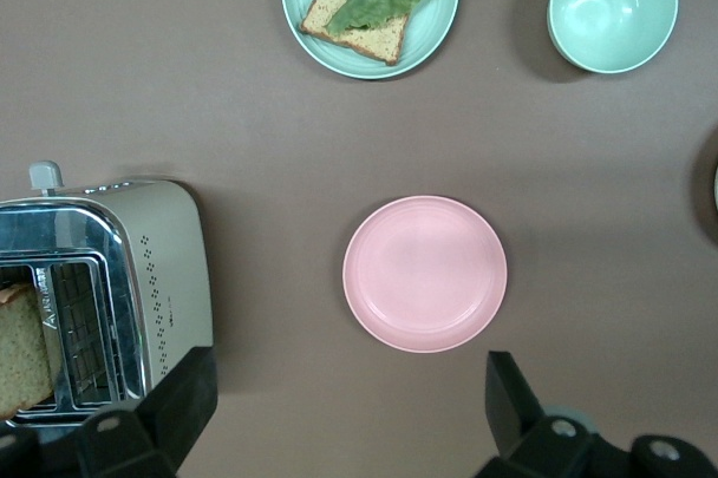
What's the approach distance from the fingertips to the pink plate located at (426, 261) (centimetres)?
41.2
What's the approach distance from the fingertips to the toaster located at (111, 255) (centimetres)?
24.0
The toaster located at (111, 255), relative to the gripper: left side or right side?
left
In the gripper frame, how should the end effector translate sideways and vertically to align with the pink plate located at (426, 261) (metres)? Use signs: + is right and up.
0.067, -0.049
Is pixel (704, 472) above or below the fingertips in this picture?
below
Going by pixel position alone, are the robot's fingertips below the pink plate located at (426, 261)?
yes
